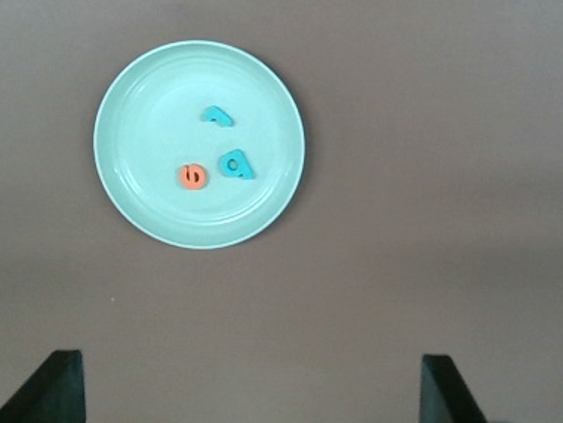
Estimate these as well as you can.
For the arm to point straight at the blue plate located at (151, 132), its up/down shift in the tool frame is 3.8 cm up.
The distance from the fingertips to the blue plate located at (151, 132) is 42.5 cm.
